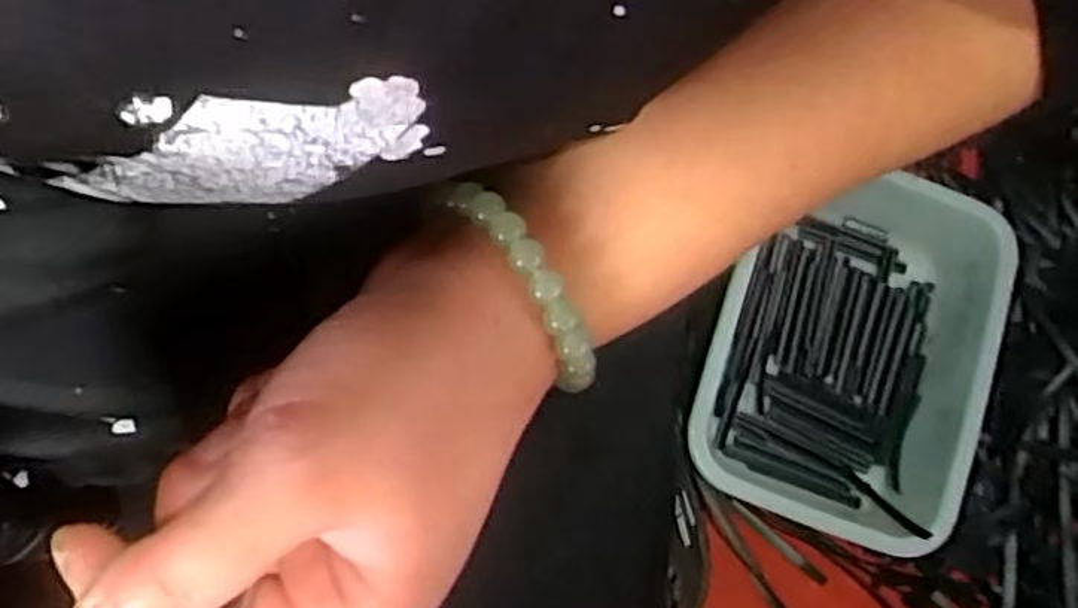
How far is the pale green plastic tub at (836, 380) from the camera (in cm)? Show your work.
Opposite edges: (906, 171), (807, 526)
Real size ≈ 27.7 cm
Apparent size = sqrt((906 - 807)^2 + (526 - 171)^2) = 369 px
Focal length ≈ 920 px
Depth = focal length * real size / apparent size = 920 * 27.7 / 369 = 69.1 cm
